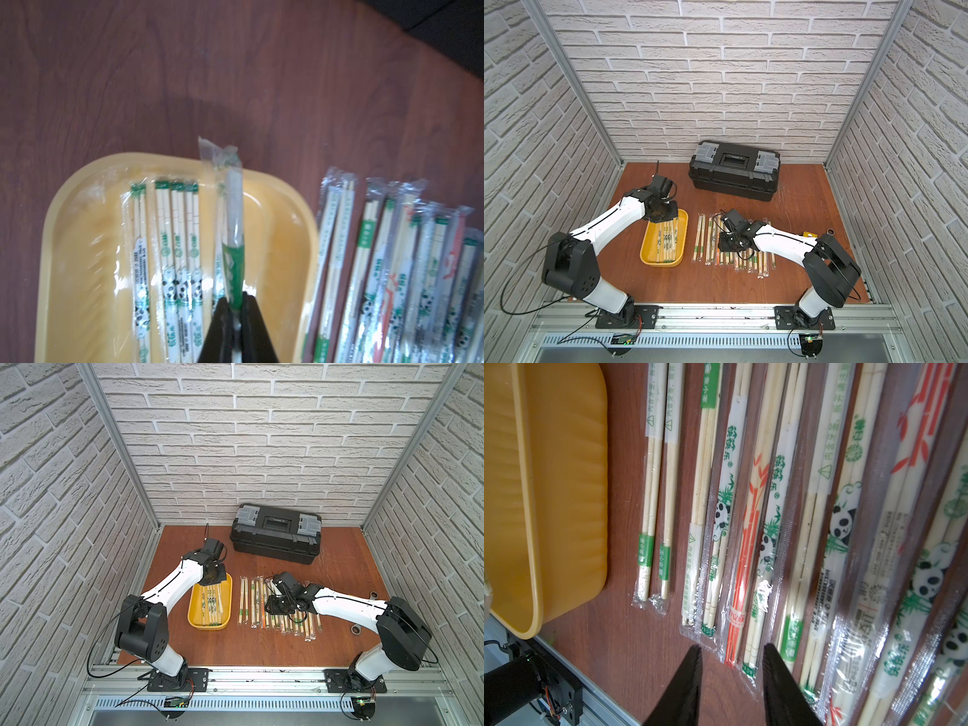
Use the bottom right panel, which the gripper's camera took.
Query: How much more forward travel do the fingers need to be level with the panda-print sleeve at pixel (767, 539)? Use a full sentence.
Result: The remaining forward travel before the fingers are even with the panda-print sleeve at pixel (767, 539) is 5.2 cm.
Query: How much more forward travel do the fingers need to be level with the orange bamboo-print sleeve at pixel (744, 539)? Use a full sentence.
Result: The remaining forward travel before the fingers are even with the orange bamboo-print sleeve at pixel (744, 539) is 5.7 cm.
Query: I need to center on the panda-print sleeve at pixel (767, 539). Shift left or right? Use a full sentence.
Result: The panda-print sleeve at pixel (767, 539) is positioned to the gripper's right.
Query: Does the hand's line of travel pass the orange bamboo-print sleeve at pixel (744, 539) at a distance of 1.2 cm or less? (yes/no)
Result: No
